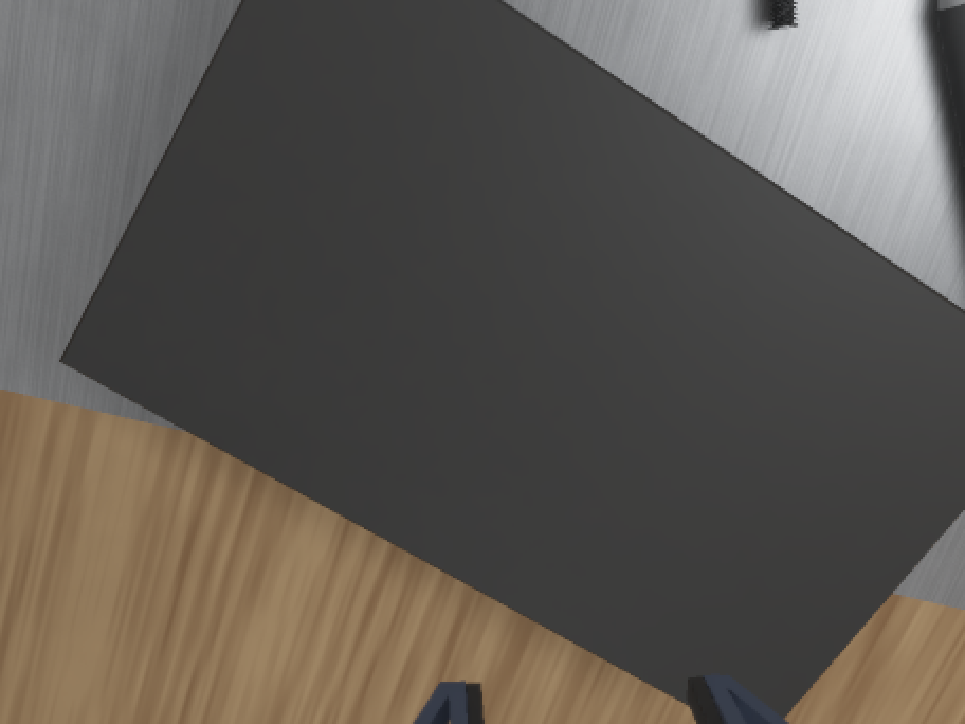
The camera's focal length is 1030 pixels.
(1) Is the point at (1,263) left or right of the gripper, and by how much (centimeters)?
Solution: left by 14.4 centimeters
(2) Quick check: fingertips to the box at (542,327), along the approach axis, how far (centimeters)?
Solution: 11.1 centimeters
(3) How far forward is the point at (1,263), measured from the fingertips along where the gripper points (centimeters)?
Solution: 16.1 centimeters
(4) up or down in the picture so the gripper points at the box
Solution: up
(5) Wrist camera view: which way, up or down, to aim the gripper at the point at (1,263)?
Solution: up
